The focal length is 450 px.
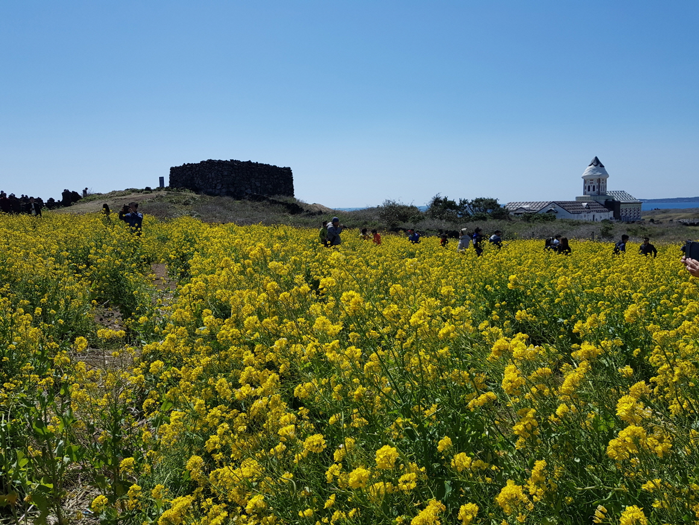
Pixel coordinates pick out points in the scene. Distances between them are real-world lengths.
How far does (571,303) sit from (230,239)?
25.9ft

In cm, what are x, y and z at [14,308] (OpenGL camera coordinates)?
(-431, -59, -582)

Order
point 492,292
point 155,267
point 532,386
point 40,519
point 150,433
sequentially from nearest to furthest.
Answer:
point 532,386, point 40,519, point 150,433, point 492,292, point 155,267

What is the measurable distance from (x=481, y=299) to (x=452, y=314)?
4239 mm

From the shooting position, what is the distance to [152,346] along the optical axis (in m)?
4.31

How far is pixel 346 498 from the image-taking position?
7.53 feet

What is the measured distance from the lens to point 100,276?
25.4ft

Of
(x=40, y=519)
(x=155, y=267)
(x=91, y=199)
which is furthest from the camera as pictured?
(x=91, y=199)

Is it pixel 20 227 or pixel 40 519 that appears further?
pixel 20 227

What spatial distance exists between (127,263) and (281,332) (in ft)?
19.5

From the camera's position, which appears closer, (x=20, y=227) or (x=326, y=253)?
(x=326, y=253)

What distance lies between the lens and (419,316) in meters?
2.80

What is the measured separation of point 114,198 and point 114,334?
33.7 metres

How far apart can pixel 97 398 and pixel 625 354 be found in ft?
15.0

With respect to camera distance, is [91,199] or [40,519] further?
[91,199]

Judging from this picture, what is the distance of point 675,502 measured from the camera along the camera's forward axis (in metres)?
1.65

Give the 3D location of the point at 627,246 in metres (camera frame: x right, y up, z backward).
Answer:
(10.03, 0.58, -16.30)

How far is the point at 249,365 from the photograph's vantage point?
314cm

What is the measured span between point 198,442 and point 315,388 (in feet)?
3.78

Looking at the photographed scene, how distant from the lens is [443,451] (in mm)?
2260

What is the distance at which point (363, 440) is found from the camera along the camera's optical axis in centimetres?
238

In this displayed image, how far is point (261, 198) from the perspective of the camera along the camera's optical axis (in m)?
36.7

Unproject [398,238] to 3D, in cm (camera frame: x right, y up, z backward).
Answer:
(204, 99, -1878)
